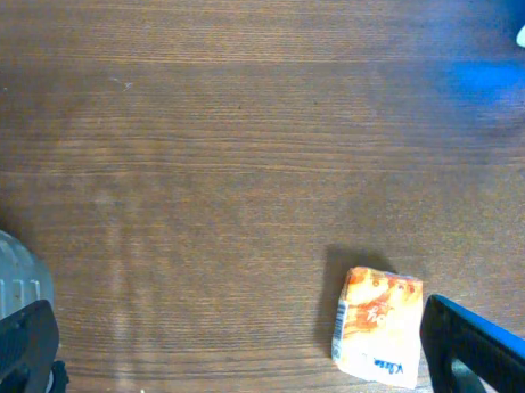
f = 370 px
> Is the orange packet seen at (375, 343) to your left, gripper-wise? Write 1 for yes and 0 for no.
0
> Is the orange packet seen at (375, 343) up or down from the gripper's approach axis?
down
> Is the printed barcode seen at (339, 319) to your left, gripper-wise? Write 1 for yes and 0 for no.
0
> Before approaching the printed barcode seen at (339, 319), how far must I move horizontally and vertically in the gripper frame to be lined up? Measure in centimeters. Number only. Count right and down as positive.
[7.4, 13.6]
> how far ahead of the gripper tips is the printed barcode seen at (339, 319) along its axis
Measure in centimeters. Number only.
13.4
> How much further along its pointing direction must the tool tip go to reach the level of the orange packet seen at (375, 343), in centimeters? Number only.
11.9
